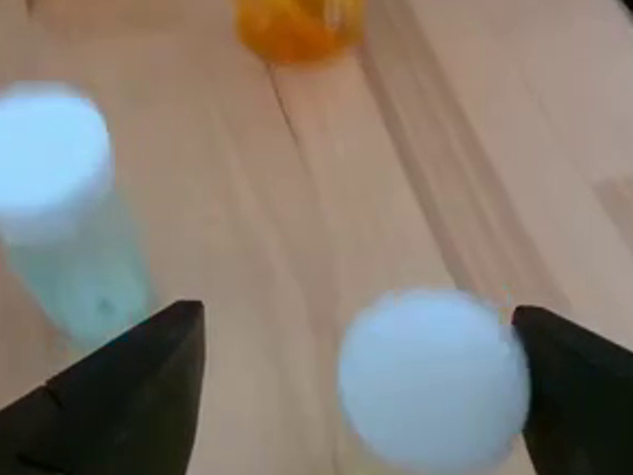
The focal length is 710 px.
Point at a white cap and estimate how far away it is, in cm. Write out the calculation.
Position in the image: (431, 362)
Opposite edges: (340, 385), (529, 385)
Size in the image = 529 - 340 = 189 px
Real size: about 2.5 cm
Depth = focal length * real size / size in the image = 710 * 2.5 / 189 = 9.4 cm
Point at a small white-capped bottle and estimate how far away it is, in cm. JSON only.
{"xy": [31, 168], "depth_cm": 11.5}
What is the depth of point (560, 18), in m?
0.224
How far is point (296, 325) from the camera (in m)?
0.164
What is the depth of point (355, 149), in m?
0.194
